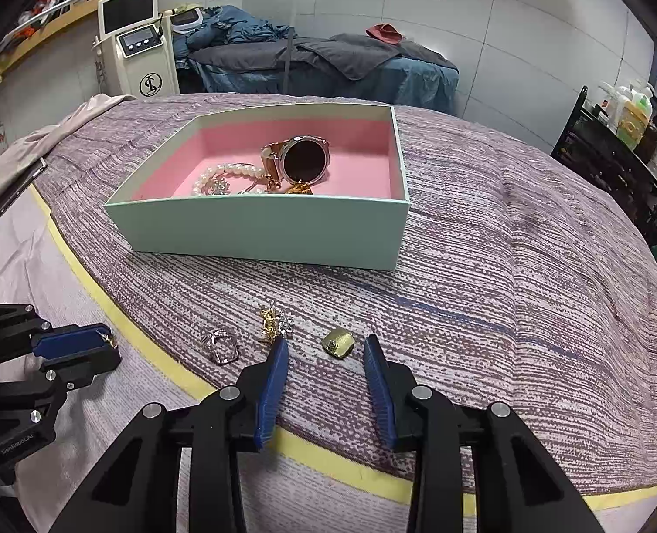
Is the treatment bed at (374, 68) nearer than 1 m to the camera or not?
Yes.

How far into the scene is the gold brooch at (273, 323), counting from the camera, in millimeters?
131

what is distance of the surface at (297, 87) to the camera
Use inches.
28.8

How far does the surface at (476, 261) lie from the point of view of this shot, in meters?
0.151

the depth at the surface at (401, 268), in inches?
6.0

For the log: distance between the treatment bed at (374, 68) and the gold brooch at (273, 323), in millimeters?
795

